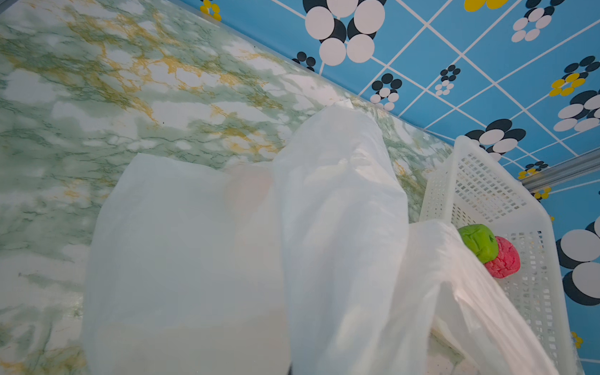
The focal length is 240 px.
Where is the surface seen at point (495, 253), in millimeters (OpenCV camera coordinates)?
(338, 107, 390)

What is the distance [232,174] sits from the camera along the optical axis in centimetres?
33.9

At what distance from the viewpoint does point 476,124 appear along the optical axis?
1.854ft

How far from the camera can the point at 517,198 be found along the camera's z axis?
0.46 m

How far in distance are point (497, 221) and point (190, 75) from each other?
2.143 ft

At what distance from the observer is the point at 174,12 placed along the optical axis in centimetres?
40.9

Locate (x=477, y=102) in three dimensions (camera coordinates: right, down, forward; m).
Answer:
(0.407, -0.182, 0.515)

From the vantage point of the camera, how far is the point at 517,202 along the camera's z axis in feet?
1.50

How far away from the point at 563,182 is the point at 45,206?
106.8 centimetres

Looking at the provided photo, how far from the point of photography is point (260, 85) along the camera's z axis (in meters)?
0.42

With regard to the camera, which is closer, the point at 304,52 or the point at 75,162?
the point at 75,162

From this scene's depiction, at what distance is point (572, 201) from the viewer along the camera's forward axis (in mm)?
595

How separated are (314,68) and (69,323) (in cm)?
51.4

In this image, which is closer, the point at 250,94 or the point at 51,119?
the point at 51,119

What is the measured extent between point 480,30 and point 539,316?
0.47 meters

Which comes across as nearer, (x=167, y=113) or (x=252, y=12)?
(x=167, y=113)

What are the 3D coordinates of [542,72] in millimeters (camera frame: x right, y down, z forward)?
(485, -215, 436)

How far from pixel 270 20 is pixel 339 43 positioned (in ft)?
0.45

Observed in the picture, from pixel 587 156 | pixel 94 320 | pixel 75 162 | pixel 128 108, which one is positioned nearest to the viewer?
pixel 94 320

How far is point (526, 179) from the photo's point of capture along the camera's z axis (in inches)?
27.07

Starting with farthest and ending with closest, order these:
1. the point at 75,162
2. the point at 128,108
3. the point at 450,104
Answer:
1. the point at 450,104
2. the point at 128,108
3. the point at 75,162

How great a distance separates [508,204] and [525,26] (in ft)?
1.02

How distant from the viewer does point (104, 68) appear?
0.33 metres
